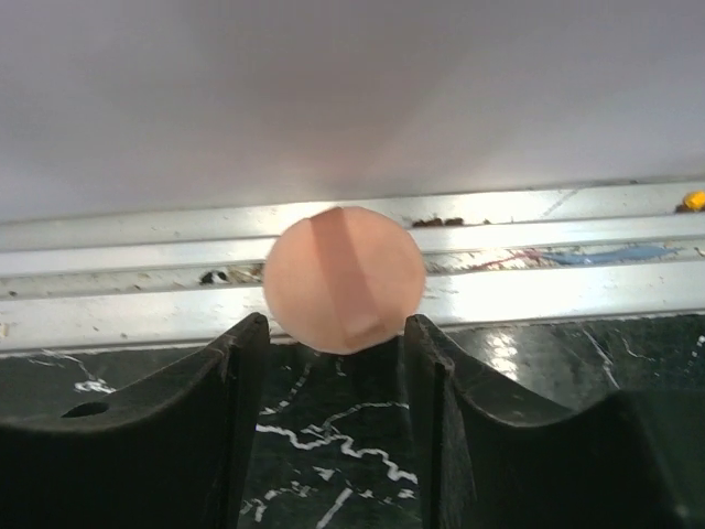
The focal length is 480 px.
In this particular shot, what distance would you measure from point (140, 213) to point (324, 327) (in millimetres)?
114

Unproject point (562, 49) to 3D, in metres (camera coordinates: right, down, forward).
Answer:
(0.056, -0.058, 0.127)

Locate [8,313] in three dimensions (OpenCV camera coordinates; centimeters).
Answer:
(-13.6, 1.9, 18.8)

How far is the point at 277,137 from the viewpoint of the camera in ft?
0.522

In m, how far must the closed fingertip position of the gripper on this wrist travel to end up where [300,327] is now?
0.016

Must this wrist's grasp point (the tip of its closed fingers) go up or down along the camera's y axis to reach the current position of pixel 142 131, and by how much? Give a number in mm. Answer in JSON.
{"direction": "up", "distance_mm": 60}

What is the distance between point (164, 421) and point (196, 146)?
4.43 inches

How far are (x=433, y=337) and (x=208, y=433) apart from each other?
5.8 cm

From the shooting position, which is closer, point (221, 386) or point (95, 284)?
point (221, 386)

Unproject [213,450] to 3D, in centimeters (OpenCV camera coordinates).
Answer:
(-2.7, 3.6, 9.2)

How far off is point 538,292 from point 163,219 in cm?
16.6

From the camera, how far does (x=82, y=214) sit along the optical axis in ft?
0.700

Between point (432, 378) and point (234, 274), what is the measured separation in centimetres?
12.1

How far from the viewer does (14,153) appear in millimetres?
154

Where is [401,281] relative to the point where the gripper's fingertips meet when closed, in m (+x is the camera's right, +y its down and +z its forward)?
(0.023, -0.013, 0.019)

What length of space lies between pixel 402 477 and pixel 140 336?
0.112 meters

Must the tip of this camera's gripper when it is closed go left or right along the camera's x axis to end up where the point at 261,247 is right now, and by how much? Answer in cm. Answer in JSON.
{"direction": "left", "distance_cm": 3.1}

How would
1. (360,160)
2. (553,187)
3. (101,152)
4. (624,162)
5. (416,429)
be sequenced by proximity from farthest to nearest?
(553,187), (624,162), (360,160), (101,152), (416,429)

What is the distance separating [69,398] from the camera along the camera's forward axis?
169 millimetres

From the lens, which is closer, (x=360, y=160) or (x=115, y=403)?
(x=115, y=403)

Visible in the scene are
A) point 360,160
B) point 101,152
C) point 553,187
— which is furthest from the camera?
point 553,187

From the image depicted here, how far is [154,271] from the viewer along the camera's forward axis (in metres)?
0.196

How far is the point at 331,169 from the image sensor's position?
0.185m

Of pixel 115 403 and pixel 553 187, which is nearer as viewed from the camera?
pixel 115 403

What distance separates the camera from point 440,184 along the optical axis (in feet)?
0.696

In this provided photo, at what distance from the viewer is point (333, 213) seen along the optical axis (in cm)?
17.9

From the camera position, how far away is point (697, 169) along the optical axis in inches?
8.47
